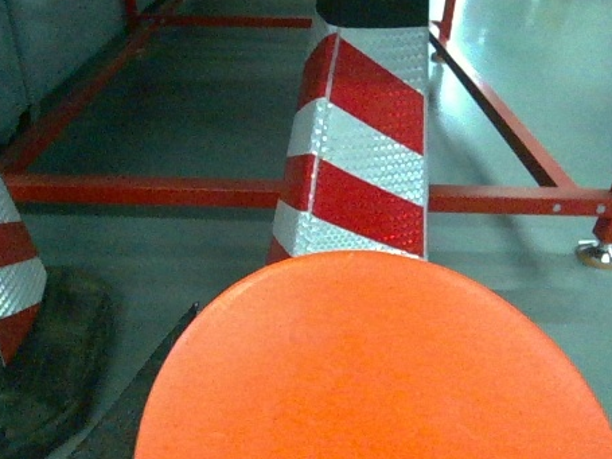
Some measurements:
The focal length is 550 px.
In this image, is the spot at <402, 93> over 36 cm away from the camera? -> yes
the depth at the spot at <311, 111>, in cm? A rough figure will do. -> Roughly 58 cm from the viewpoint.
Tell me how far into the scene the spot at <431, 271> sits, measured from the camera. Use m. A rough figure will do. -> About 0.07 m from the camera.
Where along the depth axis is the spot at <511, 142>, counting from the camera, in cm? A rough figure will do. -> 125 cm from the camera.
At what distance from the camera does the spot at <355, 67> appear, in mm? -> Roughly 544 mm from the viewpoint.
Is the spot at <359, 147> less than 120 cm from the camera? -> yes
